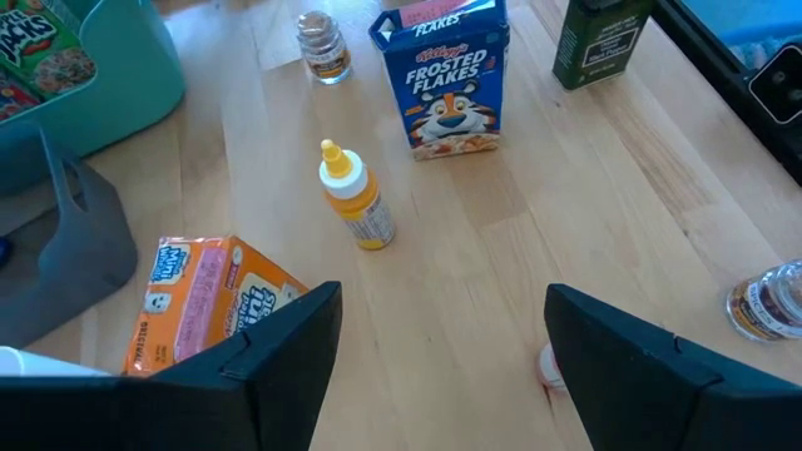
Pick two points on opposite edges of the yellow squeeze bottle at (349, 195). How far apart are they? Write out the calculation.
Actual size ≈ 3.2 cm
Edges: (333, 207), (375, 178)
Size in pixels = √((375 − 333)² + (207 − 178)²) = 51 px
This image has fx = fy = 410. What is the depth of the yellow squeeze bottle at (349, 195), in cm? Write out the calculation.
Depth = focal length × actual size / size in pixels = 410 × 3.2 / 51 = 25.7 cm
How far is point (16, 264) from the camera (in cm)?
36.6
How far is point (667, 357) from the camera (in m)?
0.07
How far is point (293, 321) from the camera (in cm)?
8.0
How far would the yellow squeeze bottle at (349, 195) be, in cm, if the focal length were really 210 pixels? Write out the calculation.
Depth = focal length × actual size / size in pixels = 210 × 3.2 / 51 = 13.2 cm
